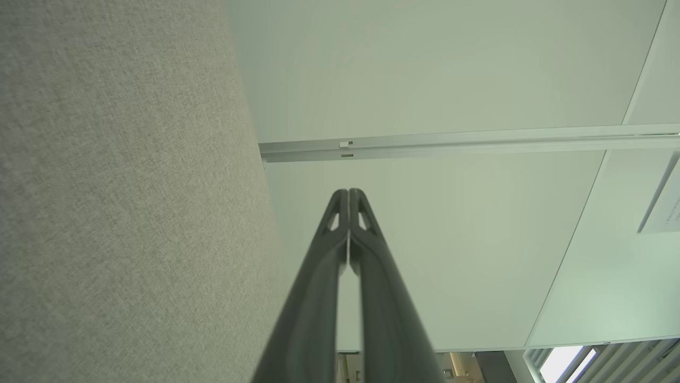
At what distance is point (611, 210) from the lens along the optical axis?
0.719 metres

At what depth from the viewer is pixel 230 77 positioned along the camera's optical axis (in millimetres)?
305

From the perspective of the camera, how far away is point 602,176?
2.219ft

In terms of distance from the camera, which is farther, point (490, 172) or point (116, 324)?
point (490, 172)

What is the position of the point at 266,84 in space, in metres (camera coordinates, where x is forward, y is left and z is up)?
(0.652, 0.185, 0.248)

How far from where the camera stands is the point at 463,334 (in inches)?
40.31

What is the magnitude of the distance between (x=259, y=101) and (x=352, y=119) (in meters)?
0.247

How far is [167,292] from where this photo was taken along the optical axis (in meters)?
0.190

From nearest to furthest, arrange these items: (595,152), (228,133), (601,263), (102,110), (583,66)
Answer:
(102,110) → (228,133) → (583,66) → (595,152) → (601,263)

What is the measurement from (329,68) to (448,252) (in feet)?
2.199

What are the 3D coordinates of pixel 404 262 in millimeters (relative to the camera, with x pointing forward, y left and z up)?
(880, -219, -272)

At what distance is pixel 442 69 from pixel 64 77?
0.651m

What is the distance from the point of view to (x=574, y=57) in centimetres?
55.2

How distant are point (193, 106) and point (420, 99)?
21.52 inches

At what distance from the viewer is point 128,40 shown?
16.3cm

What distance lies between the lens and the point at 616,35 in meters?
0.523

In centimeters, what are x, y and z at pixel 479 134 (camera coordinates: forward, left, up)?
(65.0, -35.3, 12.1)

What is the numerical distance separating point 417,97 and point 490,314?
0.861m

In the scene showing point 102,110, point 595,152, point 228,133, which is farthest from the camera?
point 595,152

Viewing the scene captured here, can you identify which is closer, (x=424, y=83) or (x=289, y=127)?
(x=424, y=83)

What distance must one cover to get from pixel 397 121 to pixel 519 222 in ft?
1.596

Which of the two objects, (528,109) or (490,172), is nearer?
(528,109)

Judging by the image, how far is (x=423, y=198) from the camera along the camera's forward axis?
765 mm
